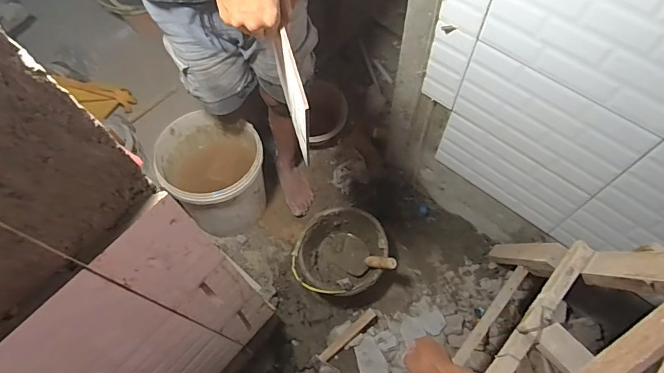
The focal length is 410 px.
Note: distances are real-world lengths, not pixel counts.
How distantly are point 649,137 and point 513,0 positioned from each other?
1.223 feet

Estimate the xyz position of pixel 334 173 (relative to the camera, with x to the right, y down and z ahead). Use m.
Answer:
(0.009, -0.051, 1.635)

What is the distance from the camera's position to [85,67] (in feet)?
6.058

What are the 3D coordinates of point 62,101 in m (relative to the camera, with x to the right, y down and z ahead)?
(-0.219, -0.069, 0.336)

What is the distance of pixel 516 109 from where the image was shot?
0.986m

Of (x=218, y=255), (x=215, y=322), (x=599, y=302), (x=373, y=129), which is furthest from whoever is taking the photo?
(x=373, y=129)

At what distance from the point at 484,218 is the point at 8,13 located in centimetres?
203.2

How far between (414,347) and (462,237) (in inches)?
33.95

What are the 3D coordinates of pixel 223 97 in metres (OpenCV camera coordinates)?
(-0.287, -0.233, 1.088)

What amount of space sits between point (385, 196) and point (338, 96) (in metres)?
0.427

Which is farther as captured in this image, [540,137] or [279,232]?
[279,232]

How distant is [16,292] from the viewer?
41.0cm

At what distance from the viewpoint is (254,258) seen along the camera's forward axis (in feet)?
4.841

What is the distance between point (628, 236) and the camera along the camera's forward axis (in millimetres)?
1031

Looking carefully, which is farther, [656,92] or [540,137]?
[540,137]

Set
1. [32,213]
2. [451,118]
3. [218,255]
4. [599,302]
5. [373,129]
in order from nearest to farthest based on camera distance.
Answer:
1. [32,213]
2. [218,255]
3. [451,118]
4. [599,302]
5. [373,129]

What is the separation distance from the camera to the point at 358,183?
1.636 metres

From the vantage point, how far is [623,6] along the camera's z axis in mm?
671

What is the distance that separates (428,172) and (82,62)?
5.192ft

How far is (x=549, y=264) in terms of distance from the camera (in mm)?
974

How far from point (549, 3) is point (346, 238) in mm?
993

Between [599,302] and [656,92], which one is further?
[599,302]

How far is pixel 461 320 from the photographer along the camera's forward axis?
145.0cm
